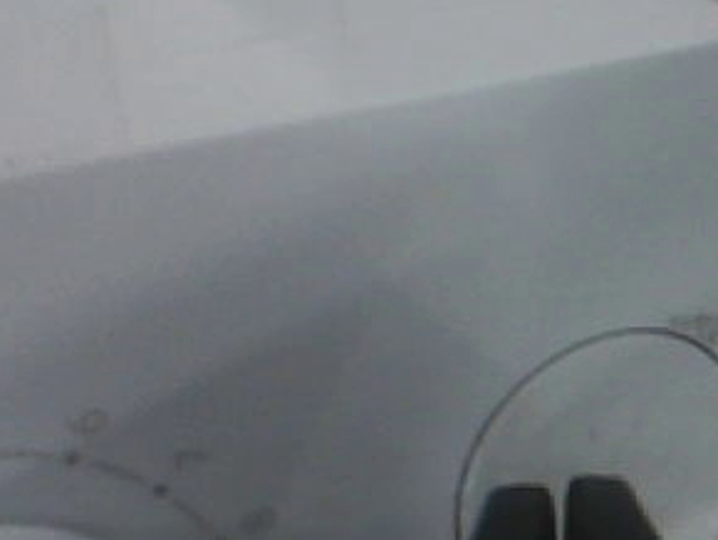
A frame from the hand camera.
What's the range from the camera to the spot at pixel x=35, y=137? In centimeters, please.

Approximately 10.8 centimeters.

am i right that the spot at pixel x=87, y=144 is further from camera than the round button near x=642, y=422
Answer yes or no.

No.

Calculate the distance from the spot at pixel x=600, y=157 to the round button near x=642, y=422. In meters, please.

Approximately 0.030 meters.

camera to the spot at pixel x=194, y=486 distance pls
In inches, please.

Approximately 4.4 inches.

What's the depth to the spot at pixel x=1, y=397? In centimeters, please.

Approximately 10.4 centimeters.

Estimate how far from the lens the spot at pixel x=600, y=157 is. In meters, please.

Approximately 0.115 meters.

